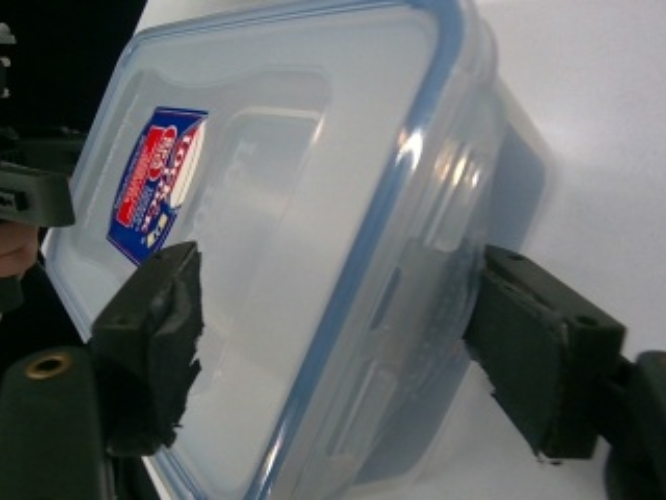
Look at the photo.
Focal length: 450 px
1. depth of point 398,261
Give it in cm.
8.2 cm.
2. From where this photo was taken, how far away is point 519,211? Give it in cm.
It's roughly 13.9 cm from the lens.
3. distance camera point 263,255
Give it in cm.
It's about 9.6 cm away.
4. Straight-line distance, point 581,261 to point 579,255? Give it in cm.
About 0.2 cm.
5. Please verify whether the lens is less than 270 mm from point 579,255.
yes
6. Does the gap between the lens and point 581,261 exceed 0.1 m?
yes
